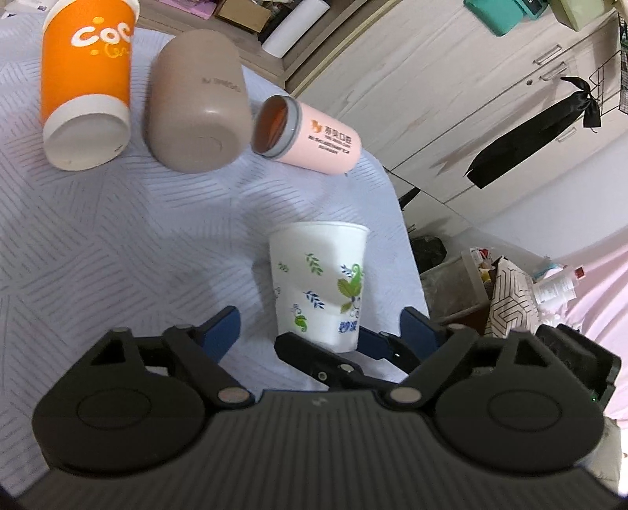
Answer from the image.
Is it the point at column 256, row 66 or the pink tumbler at column 309, row 137 that's farther from the camera?
the point at column 256, row 66
Is it the point at column 450, row 44 or the brown tumbler at column 198, row 104 that's farther from the camera?
the point at column 450, row 44
Is it the point at column 347, row 103 or the point at column 113, row 58 that's farther from the camera?
the point at column 347, row 103
Is it the point at column 353, row 66 or the point at column 340, row 157 that's farther from the camera?
the point at column 353, row 66
I need to know if the point at column 192, row 343 is closer than 4 centimeters to the camera.
nope
How far is the pink tumbler at column 309, row 137 from the brown tumbler at column 198, row 104? Roughly is fine.
12 centimeters
If I drew a straight line from the point at column 340, row 157 to the point at column 192, row 343, how long would it be? Roughly is fine.
24 centimeters
